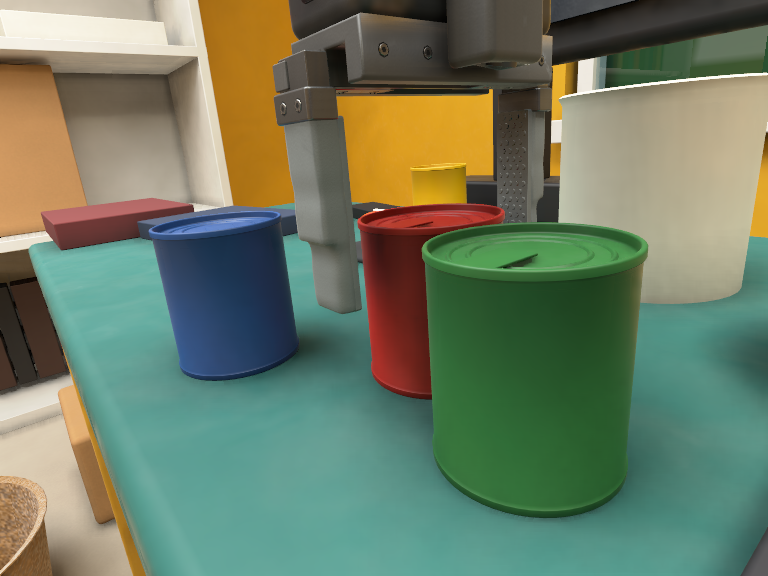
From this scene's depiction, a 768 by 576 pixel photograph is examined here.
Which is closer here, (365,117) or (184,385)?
(184,385)

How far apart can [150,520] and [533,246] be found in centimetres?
15.8

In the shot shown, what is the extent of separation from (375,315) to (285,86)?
10.2cm

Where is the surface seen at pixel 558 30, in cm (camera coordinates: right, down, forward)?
(19.4, -28.6, 52.1)

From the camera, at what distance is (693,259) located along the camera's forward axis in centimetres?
28.6

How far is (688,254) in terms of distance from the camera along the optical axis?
286mm

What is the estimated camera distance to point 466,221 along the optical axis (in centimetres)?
21.4

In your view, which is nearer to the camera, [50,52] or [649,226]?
[649,226]

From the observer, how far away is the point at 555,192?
0.54 m

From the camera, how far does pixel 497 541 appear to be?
0.14m

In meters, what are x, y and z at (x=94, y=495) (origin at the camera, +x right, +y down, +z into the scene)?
(-0.697, 0.500, 1.130)

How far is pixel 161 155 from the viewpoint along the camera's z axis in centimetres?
211.5

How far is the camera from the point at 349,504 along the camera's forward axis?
0.15 m

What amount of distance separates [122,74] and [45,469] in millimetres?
1546

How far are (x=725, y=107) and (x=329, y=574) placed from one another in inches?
11.89

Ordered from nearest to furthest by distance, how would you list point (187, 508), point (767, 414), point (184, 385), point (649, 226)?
point (187, 508) < point (767, 414) < point (184, 385) < point (649, 226)

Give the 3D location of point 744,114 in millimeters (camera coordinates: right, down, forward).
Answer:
(203, -98, 264)

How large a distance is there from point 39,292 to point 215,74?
1.24 metres

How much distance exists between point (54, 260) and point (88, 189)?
5.400 ft

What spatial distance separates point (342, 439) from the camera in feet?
0.61

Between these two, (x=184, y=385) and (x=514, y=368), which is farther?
(x=184, y=385)

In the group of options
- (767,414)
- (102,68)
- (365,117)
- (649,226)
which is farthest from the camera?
(365,117)

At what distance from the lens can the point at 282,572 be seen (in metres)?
0.13
